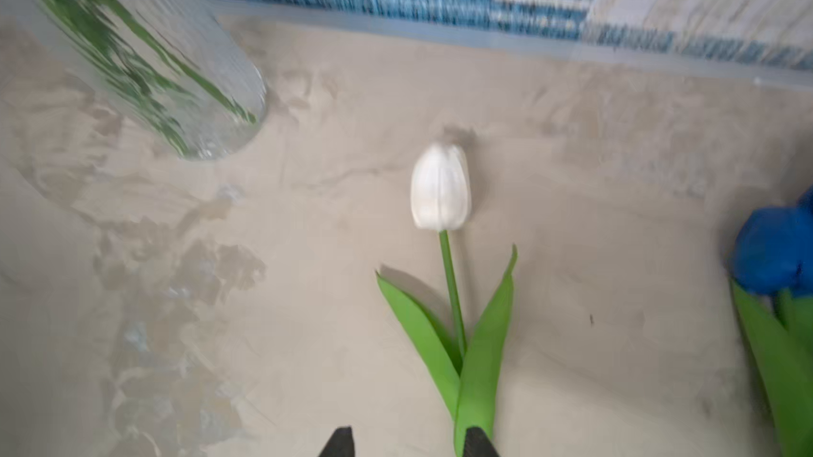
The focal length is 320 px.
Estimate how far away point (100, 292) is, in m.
0.216
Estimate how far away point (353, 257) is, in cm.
20.2
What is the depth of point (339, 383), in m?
0.184
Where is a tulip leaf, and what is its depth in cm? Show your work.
Position in the image: (482, 363)
Edges: (467, 350), (502, 355)
Size in pixels = √((502 − 467)² + (355 − 350)²) = 35 px
Physical size ≈ 1.7 cm
Depth = focal length × physical size ÷ size in pixels = 320 × 1.7 ÷ 35 = 15.5 cm
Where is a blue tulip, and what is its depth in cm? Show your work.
Position in the image: (784, 254)
Edges: (787, 207), (787, 287)
Size in pixels = 287 − 207 = 80 px
Physical size ≈ 3.6 cm
Depth = focal length × physical size ÷ size in pixels = 320 × 3.6 ÷ 80 = 14.4 cm
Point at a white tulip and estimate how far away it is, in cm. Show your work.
Position in the image: (440, 188)
Edges: (411, 187), (469, 187)
Size in pixels = 469 − 411 = 58 px
Physical size ≈ 3.1 cm
Depth = focal length × physical size ÷ size in pixels = 320 × 3.1 ÷ 58 = 17.1 cm
